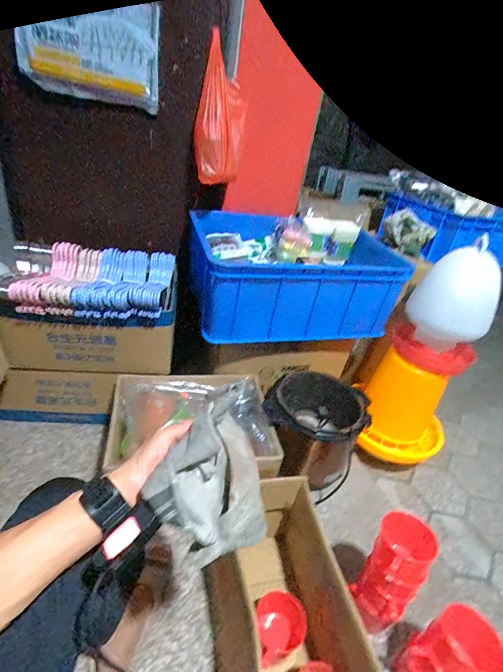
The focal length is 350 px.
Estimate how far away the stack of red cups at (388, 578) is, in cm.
69.6
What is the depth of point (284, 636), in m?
0.681
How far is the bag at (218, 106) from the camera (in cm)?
96.6
